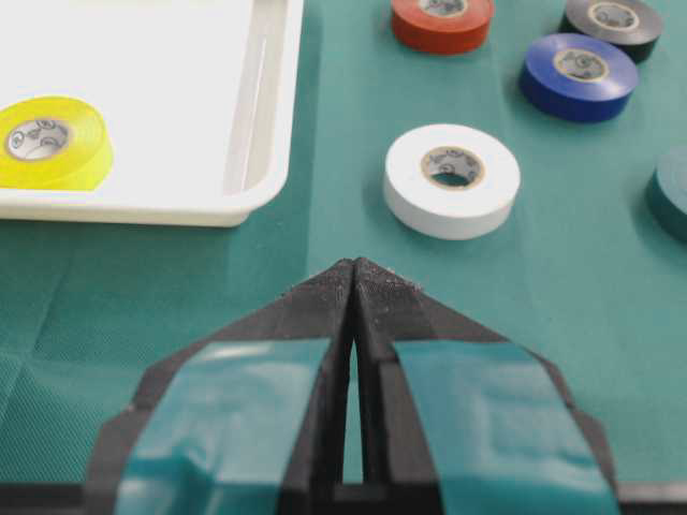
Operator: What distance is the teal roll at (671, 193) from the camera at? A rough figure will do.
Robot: 35 centimeters
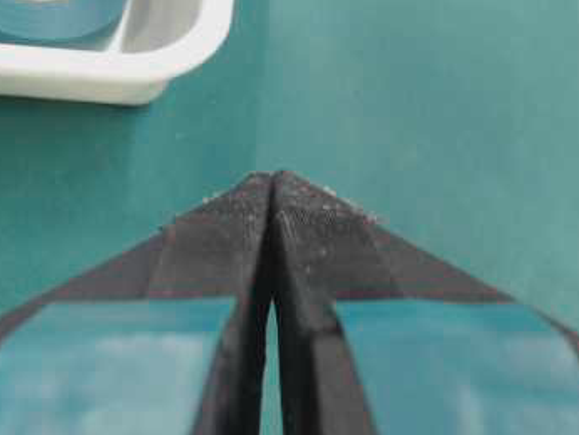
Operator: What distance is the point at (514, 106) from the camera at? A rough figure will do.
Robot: 34 centimeters
